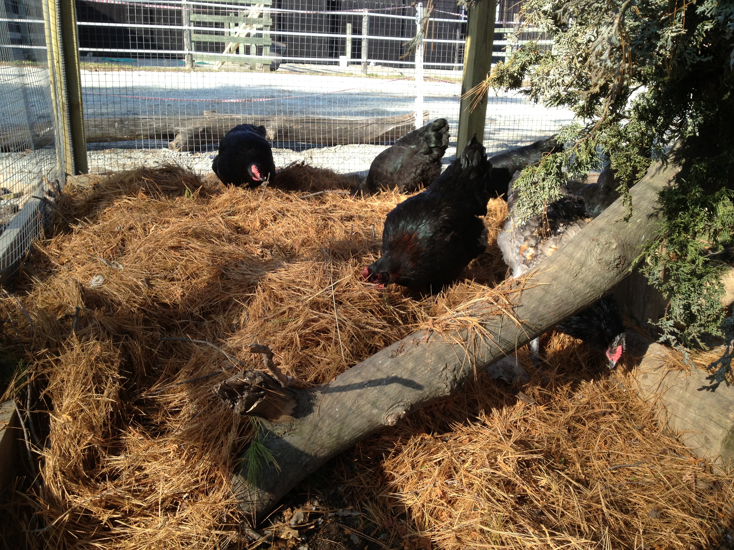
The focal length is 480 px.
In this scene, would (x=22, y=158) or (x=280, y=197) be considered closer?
(x=22, y=158)

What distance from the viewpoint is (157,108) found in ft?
30.5

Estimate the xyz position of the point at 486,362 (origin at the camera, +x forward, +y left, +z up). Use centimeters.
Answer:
(236, -59, -44)

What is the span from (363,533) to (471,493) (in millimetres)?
549

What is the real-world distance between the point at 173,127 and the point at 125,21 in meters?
10.6

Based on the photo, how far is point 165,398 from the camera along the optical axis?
2.60 meters

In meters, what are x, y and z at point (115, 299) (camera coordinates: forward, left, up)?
(3.00, 1.58, -0.16)

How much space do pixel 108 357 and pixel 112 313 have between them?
17.3 inches

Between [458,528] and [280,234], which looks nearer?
[458,528]

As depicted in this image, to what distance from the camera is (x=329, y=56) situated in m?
16.5

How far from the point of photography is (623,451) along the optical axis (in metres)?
2.62

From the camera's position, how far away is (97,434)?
7.60 ft

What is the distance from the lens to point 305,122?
7.80m

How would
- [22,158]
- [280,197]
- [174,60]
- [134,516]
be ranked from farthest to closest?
[174,60] > [280,197] > [22,158] > [134,516]

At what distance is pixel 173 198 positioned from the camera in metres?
4.70

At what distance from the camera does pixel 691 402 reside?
2688 millimetres

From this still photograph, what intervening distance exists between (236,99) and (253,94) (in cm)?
188

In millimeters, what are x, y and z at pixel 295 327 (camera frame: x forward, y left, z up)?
(2834, 423, -310)

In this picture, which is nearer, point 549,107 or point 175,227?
point 549,107

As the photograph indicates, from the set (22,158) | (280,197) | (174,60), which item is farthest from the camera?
(174,60)

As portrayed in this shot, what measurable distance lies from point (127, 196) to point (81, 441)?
9.64 feet

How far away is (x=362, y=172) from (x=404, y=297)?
3552mm

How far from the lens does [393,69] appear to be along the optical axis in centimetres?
1066
